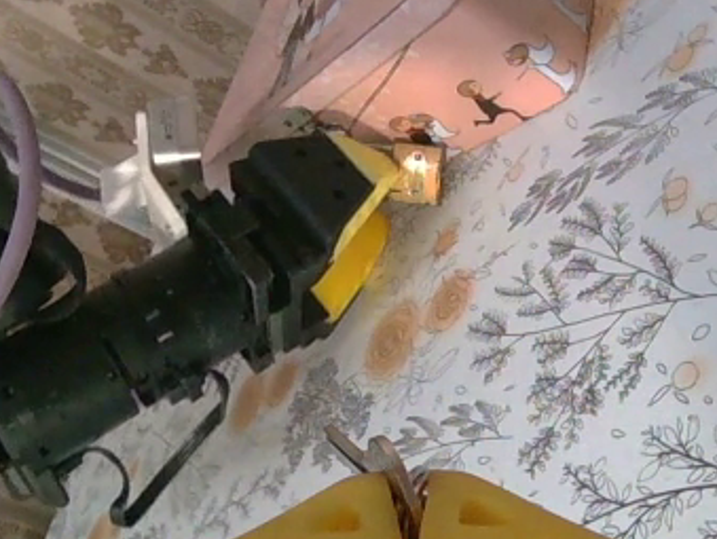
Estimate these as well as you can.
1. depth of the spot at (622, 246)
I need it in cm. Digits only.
28.6
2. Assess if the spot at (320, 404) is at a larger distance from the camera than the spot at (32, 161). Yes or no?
yes
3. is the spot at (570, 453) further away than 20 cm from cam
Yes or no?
yes
